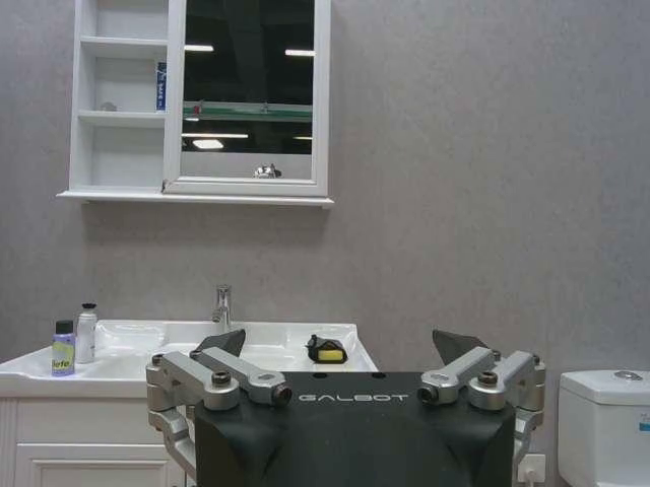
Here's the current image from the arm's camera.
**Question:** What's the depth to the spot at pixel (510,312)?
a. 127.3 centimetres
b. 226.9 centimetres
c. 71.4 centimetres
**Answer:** a

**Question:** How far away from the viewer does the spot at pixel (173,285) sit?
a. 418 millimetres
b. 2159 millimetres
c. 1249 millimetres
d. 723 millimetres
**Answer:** c

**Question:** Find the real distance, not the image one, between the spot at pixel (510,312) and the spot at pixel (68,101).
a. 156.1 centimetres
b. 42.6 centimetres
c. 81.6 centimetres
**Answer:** a

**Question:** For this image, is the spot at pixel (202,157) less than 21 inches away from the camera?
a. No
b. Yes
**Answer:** a

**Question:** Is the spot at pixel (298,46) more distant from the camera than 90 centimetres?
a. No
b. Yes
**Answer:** b

